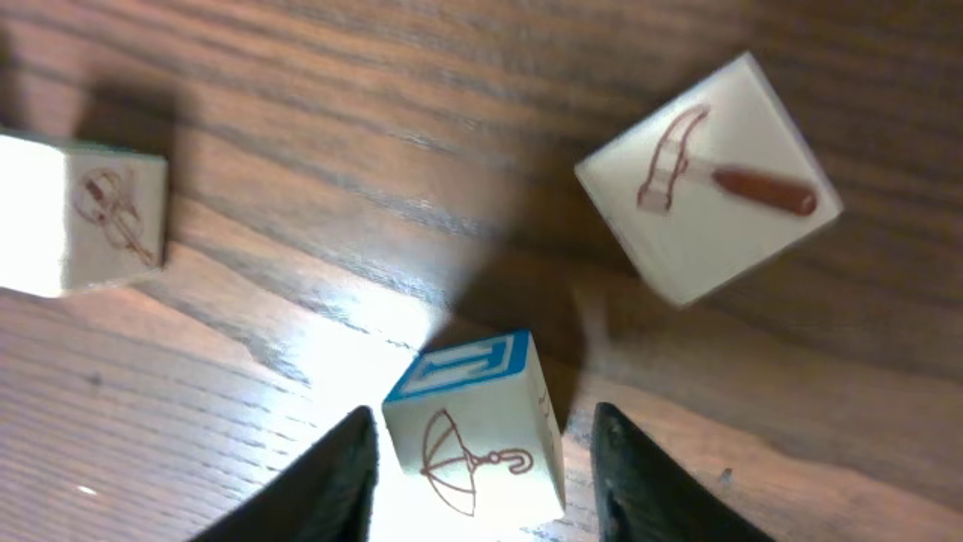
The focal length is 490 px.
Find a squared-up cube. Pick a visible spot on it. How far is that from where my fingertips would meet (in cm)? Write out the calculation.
Where the fingertips would meet: pixel (475, 448), depth ~ 9.5 cm
Squared-up cube: pixel (82, 188), depth ~ 10.0 cm
Forward = object depth - fingertip depth = 10.0 - 9.5 = 0.5 cm
Right of the fingertips ~ -8.2 cm
Down from the fingertips ~ -5.1 cm
Distance = sqrt(forward**2 + right**2 + down**2) = sqrt(0.5**2 + (-8.2)**2 + (-5.1)**2) = 9.7 cm
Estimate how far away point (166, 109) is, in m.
0.123
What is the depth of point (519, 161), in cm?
11.2
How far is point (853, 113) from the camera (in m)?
0.101
